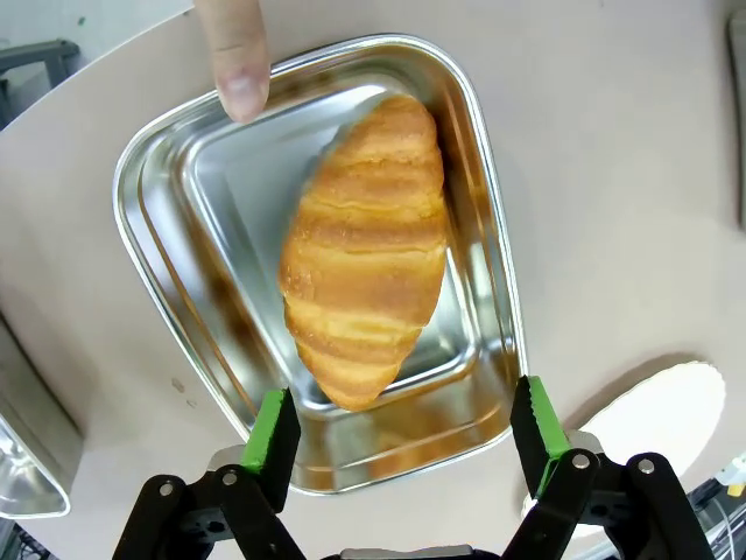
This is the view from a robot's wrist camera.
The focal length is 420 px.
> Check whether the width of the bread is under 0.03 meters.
no
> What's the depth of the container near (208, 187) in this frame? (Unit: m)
0.175 meters
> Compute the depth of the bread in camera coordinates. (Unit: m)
0.158 meters
